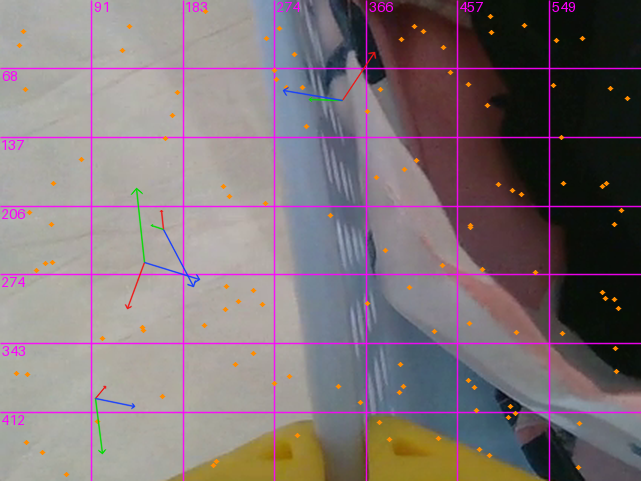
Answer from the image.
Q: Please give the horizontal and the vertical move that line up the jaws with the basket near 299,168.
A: 0.7 cm to the left, then 4.3 cm up.
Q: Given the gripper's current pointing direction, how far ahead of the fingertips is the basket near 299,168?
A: Roughly 1.3 cm.
